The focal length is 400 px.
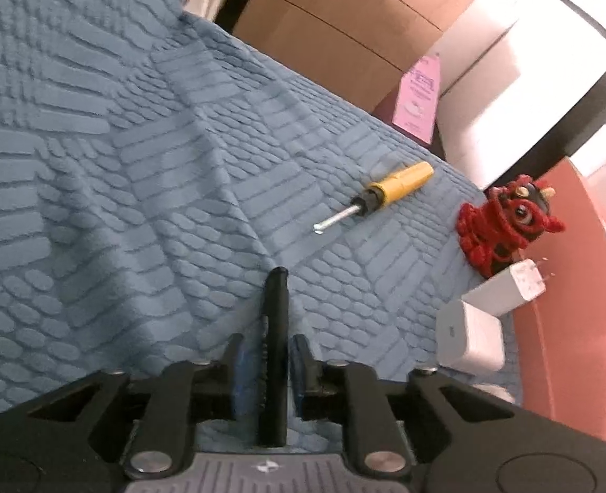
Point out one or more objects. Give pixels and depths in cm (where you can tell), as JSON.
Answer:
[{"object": "blue cover", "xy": [59, 158], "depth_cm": 16.9}, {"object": "black lighter", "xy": [274, 343]}]

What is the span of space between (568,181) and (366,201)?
0.23 metres

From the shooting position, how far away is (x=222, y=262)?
20.6cm

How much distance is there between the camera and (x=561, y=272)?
0.30 m

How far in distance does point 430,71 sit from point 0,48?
1290mm

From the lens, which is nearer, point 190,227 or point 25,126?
point 25,126

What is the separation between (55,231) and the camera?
0.16 m

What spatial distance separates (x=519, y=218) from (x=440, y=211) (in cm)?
7.7

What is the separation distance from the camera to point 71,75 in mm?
165

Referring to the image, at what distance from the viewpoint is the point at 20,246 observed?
5.55 inches

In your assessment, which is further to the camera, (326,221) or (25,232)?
(326,221)

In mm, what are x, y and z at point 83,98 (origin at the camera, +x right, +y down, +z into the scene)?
(-120, -83, 183)

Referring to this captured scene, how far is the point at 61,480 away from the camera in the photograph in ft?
0.15

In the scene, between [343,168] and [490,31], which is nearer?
[343,168]

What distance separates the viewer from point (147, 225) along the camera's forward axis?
194mm

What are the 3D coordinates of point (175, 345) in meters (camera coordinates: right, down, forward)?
(-0.057, 0.044, 0.166)

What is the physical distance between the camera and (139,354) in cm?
15.4

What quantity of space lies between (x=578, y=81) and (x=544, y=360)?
2.887ft
